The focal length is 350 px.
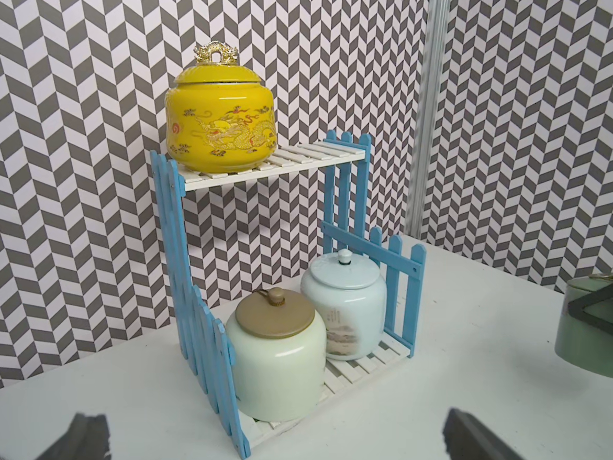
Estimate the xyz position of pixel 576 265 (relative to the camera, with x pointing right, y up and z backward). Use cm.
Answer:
(52.9, -6.4, -78.7)

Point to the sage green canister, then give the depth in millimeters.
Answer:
(595, 347), 433 millimeters

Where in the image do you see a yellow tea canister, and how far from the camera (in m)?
(220, 126), 0.362 m

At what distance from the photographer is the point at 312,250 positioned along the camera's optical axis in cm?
80.1

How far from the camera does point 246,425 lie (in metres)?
0.421

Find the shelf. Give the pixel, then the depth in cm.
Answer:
[335, 157], 49.9 cm

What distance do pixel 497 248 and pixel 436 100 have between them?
1.182 feet

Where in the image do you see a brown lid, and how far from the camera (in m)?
(275, 317), 0.421 m

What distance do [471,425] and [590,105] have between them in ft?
2.671

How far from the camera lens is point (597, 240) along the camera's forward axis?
751 mm

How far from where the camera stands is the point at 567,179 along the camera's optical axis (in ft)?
2.499

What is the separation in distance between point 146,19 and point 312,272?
0.410 meters

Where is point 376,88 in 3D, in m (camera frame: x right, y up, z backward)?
(0.150, 0.297, -0.810)

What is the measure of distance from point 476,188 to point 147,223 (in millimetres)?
746

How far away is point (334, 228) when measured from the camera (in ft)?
2.068

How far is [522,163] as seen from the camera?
81.2 cm

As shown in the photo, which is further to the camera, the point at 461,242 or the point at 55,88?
the point at 461,242

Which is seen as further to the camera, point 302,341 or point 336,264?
point 336,264

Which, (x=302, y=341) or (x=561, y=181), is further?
(x=561, y=181)

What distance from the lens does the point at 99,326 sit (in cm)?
53.1

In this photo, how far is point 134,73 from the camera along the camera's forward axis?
0.476 metres
